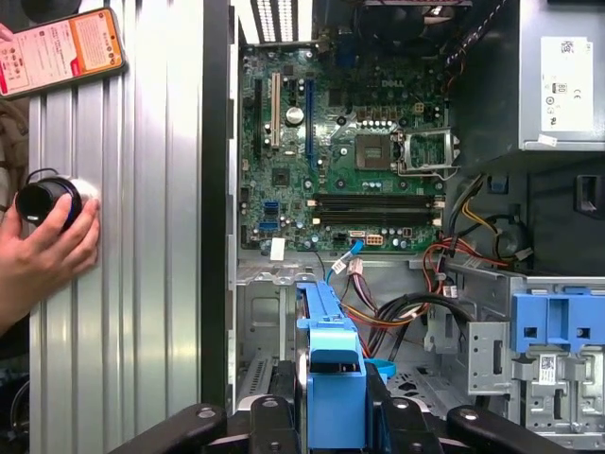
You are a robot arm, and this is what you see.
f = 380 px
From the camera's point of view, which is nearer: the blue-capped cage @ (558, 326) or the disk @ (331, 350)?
The disk.
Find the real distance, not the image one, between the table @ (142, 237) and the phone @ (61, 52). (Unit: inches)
It's about 9.8 in.
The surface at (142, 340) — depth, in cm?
It's about 46.8 cm away.
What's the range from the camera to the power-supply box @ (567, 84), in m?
It's about 0.307 m away.
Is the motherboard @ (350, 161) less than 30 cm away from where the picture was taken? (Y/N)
N
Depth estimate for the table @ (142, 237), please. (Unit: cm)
About 46.8 cm.
